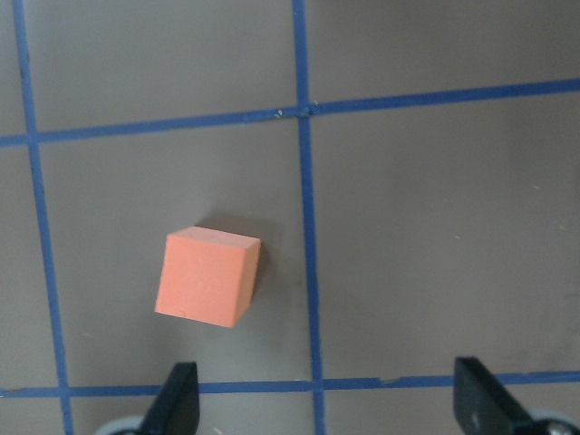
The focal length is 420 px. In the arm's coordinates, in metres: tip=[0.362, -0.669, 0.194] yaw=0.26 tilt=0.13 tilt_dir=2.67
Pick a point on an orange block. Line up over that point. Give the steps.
Orange block: pixel (210, 265)
Going straight down, the gripper lands at: (331, 282)
Gap right in the image ≈ -0.087 m
Gap up in the image ≈ 0.024 m
Image right, in the arm's axes = (cos(yaw), sin(yaw)) = (cos(0.26), sin(0.26)) = (0.966, 0.257)
Image up, in the arm's axes = (-sin(yaw), cos(yaw)) = (-0.257, 0.966)
Move = gap right × image right + gap up × image up = -0.087 × (0.966, 0.257) + 0.024 × (-0.257, 0.966) = (-0.090, 0.001) m
Target = tip + move = (0.362, -0.669) + (-0.090, 0.001) = (0.272, -0.668) m
Distance to move = √((-0.090)² + 0.001²) = 0.090 m
Lined up to begin with (within 0.02 m)? 0.090 ≥ 0.02, so no
